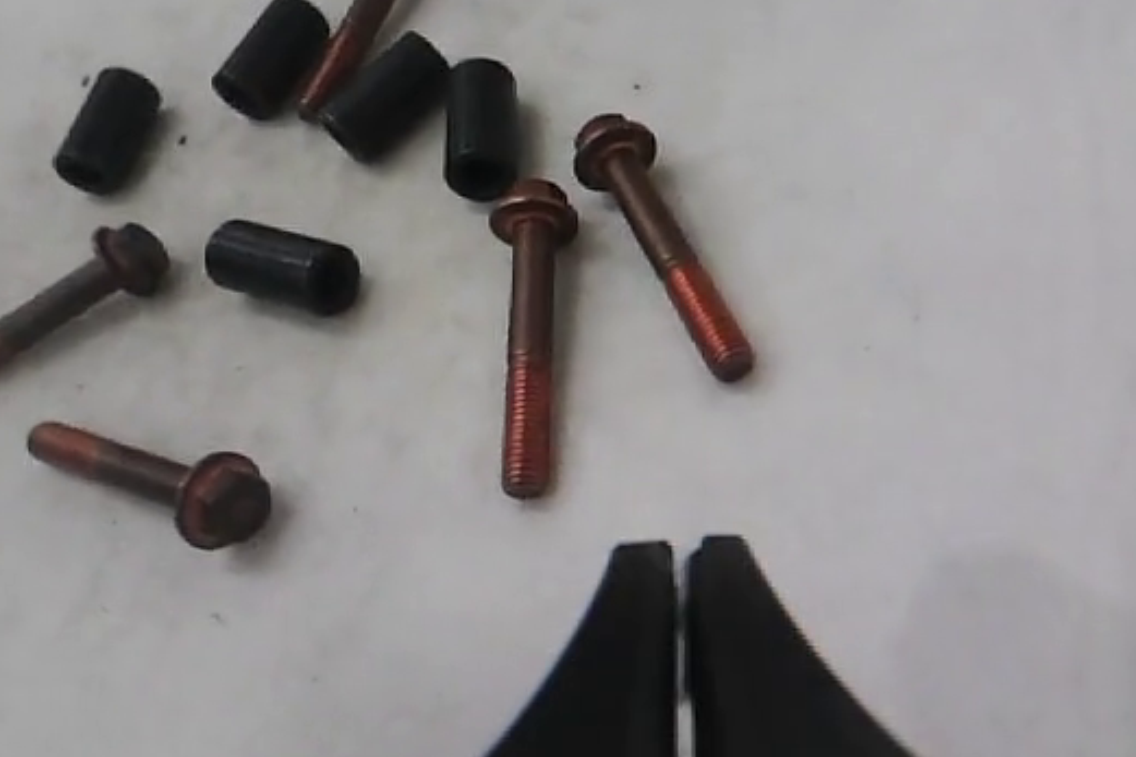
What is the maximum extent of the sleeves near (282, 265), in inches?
1.5 in
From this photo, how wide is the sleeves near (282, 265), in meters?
0.017 m
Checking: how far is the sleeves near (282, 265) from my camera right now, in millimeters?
251 mm
